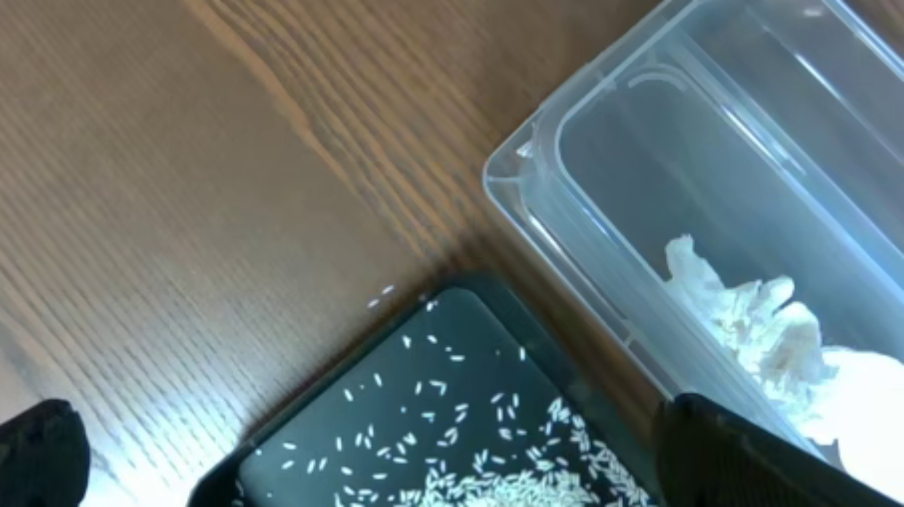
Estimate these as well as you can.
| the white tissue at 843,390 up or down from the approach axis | down |
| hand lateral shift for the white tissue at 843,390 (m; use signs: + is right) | 0.222 |
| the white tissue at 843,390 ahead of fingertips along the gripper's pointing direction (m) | 0.159 |
